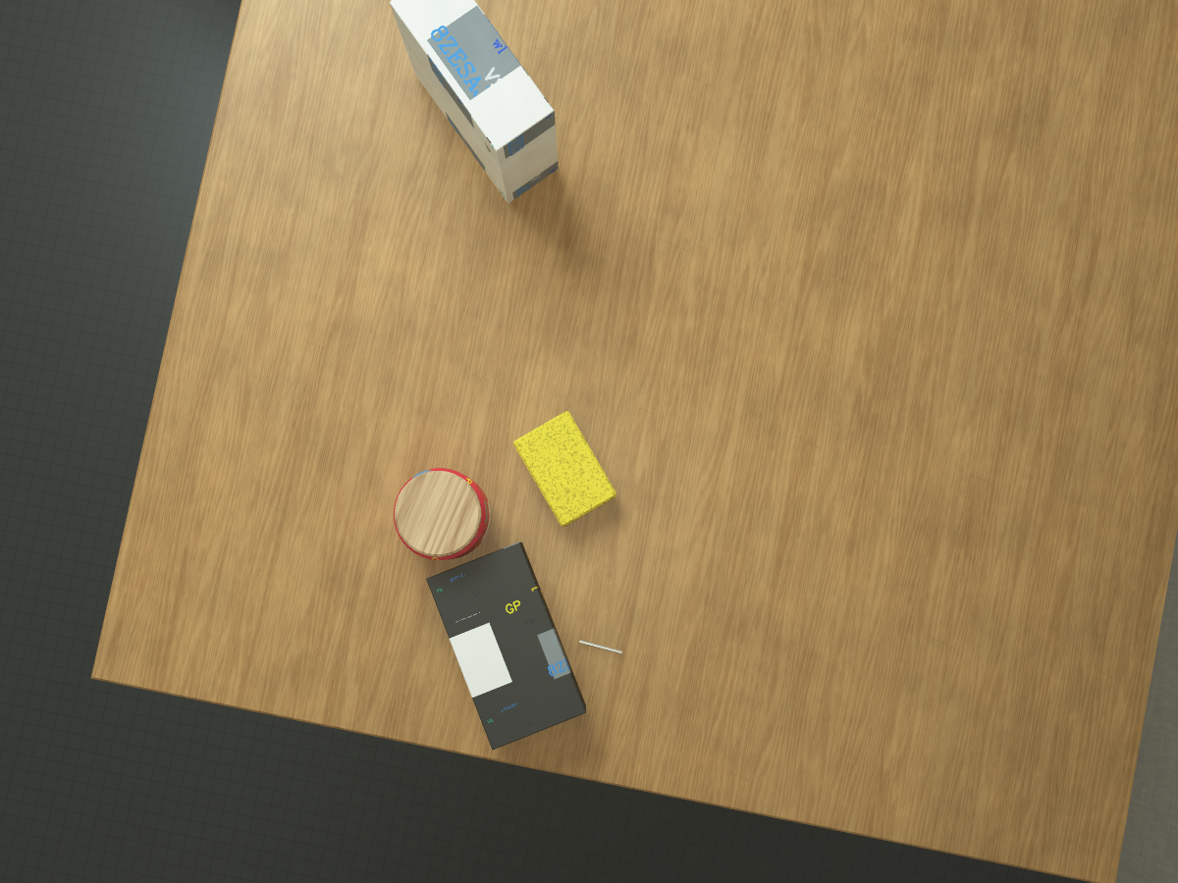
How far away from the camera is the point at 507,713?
54.40 inches

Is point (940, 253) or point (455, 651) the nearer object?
point (455, 651)

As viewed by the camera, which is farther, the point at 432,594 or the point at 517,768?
the point at 517,768

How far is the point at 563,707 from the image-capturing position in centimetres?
138.2

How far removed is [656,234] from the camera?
1.48 meters

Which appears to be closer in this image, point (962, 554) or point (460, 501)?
point (460, 501)

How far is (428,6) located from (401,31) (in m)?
0.07

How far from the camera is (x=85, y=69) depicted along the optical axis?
2.36 m

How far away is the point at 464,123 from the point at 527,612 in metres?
0.44

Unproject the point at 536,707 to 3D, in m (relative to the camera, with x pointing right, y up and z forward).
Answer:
(-0.048, -0.241, 1.382)

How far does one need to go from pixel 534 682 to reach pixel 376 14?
0.66 m

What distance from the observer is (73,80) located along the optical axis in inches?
92.94

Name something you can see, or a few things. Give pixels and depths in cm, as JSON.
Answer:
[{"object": "box", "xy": [507, 645], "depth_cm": 138.6}]

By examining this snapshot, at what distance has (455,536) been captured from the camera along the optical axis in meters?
1.36

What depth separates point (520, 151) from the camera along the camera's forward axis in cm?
133.1

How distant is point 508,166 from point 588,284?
17.0 cm

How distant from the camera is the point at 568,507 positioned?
4.681 ft

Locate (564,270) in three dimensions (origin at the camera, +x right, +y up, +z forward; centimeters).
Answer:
(-2.3, 16.5, 147.4)
